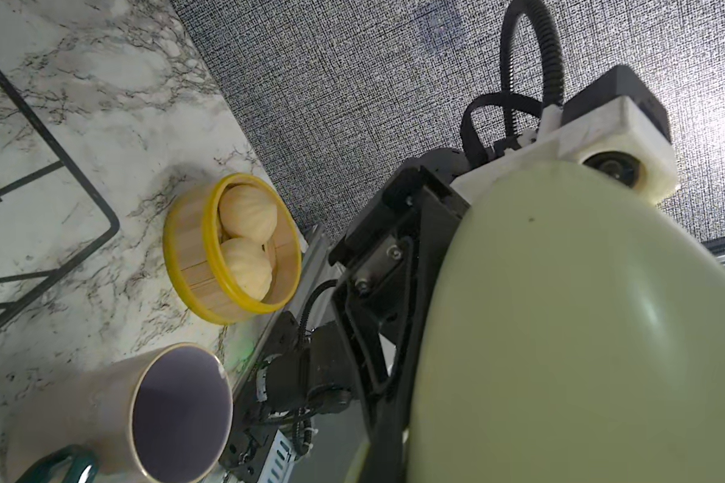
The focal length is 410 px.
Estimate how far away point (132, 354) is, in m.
0.371
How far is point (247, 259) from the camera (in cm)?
45.3
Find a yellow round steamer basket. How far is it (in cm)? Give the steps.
Pixel: (205, 284)
Edges: (210, 185), (254, 315)
Size in pixels = sqrt((254 - 210)^2 + (315 - 185)^2) = 137 px
Physical size ≈ 14.1 cm
Depth = focal length * physical size / size in pixels = 410 * 14.1 / 137 = 42.2 cm
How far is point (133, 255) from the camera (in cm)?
39.9
